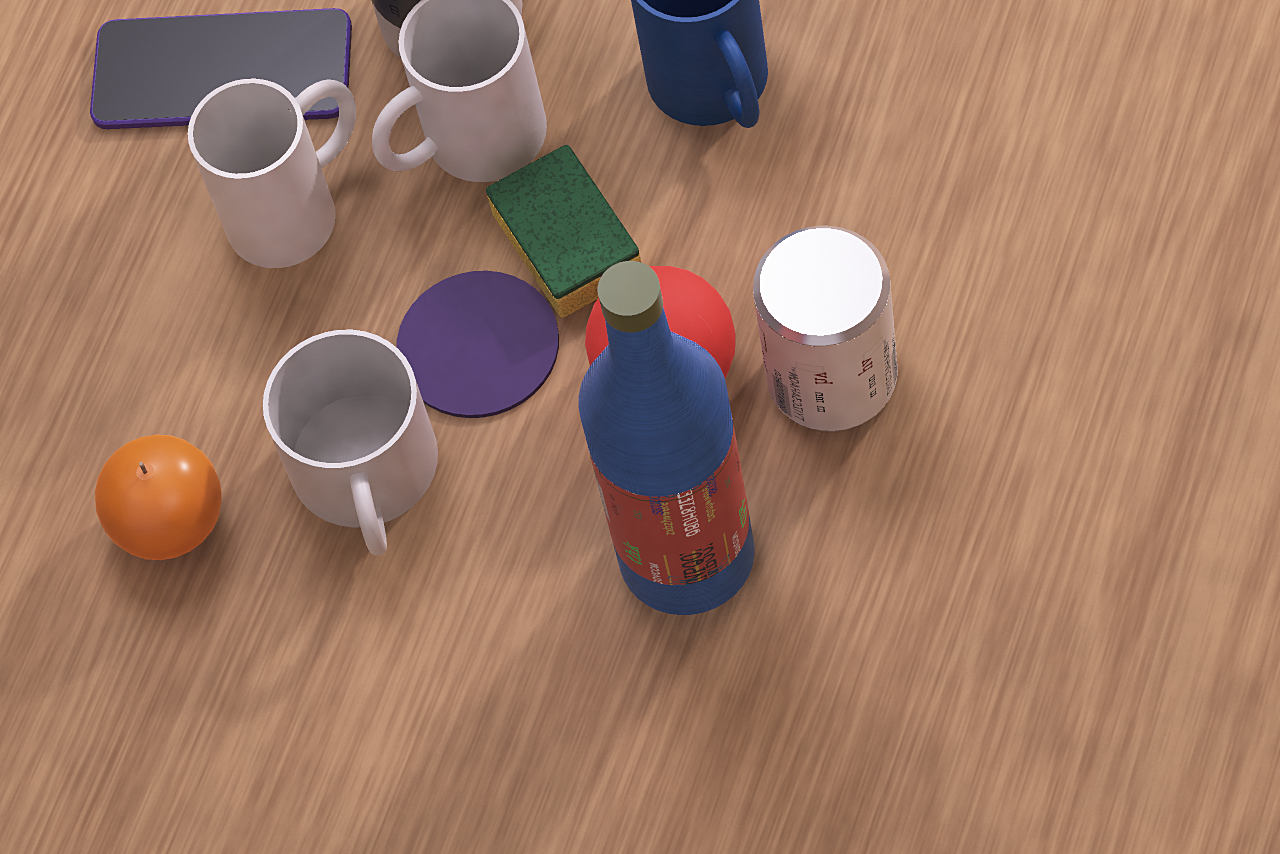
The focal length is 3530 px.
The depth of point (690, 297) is 1.9 m.
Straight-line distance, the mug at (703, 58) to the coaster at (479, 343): 0.2 m.
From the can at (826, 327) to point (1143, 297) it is 0.2 m.
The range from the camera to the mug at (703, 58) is 2.0 m.
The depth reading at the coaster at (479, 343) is 2.0 m.
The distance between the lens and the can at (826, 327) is 1.9 m.
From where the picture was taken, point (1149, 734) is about 1.9 m away.
